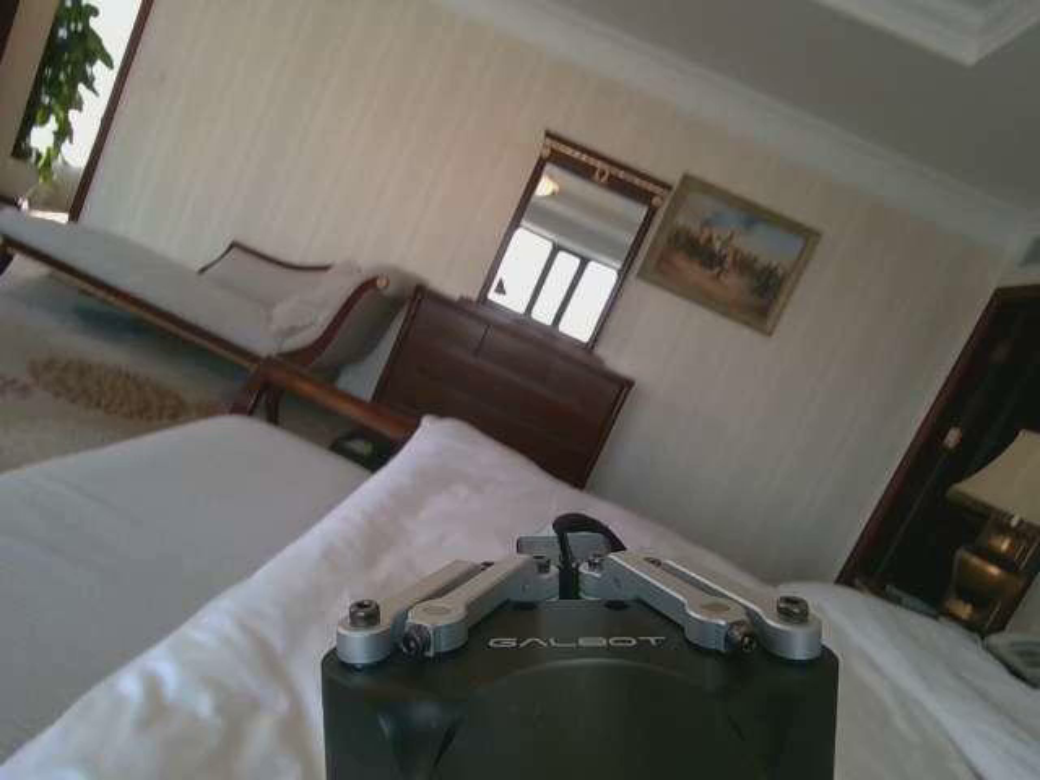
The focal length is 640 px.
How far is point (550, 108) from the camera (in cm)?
332.8
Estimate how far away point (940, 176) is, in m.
3.212
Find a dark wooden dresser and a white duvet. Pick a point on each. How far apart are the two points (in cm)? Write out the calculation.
Dark wooden dresser: at (543, 397), depth: about 303.6 cm
White duvet: at (221, 699), depth: about 47.5 cm
Difference in the image plane: about 39.2 cm
Depth difference = 303.6 - 47.5 = 256.1 cm
Straight-line distance = sqrt(difference in the image plane^2 + depth difference^2) = sqrt(39.2^2 + 256.1^2) = 259.1 cm
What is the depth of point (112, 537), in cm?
88.6
